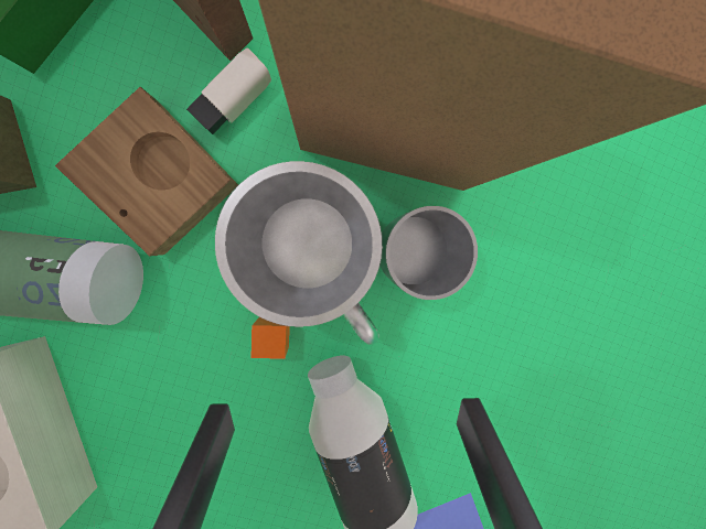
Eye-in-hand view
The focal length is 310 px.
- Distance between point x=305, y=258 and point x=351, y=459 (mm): 128 mm
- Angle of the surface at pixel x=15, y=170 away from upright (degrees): 0°
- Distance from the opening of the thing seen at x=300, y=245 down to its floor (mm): 62 mm
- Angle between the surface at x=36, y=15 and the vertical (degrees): 0°
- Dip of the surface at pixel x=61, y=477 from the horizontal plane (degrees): 90°
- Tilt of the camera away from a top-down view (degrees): 7°
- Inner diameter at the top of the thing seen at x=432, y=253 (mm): 52 mm
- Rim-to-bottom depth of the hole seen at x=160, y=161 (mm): 8 mm
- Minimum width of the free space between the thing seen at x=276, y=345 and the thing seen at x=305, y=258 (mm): 17 mm
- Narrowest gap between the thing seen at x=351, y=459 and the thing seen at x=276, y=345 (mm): 18 mm
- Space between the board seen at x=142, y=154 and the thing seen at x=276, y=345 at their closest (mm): 76 mm
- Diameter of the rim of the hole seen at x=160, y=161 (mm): 35 mm
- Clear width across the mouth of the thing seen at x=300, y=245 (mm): 73 mm
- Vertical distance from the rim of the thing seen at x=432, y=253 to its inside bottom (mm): 39 mm
